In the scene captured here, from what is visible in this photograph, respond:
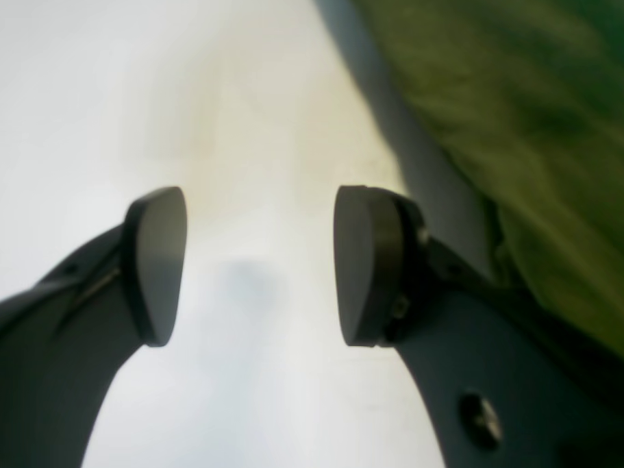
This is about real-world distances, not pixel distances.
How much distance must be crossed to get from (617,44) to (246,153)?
0.506 ft

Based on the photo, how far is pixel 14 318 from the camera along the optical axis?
55mm

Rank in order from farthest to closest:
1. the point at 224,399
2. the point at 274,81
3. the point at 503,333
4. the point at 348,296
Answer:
the point at 274,81
the point at 224,399
the point at 348,296
the point at 503,333

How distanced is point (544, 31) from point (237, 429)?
19.6 cm

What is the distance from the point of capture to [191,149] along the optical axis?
15.7cm

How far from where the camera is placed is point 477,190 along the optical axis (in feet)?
0.538

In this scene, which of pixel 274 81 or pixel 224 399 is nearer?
pixel 224 399

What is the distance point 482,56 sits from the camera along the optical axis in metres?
0.163

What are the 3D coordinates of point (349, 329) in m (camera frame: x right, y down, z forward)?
(0.009, 0.024, 0.094)

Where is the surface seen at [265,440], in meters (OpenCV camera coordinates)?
(-0.017, 0.074, 0.132)

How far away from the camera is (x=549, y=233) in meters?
0.136

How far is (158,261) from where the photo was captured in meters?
0.089

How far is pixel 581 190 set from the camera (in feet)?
0.507

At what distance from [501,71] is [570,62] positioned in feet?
0.081

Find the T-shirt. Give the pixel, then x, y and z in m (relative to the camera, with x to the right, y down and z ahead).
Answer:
[564,120], at (0.098, -0.044, 0.158)

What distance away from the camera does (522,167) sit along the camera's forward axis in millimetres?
153

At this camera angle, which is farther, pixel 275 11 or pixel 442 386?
pixel 275 11
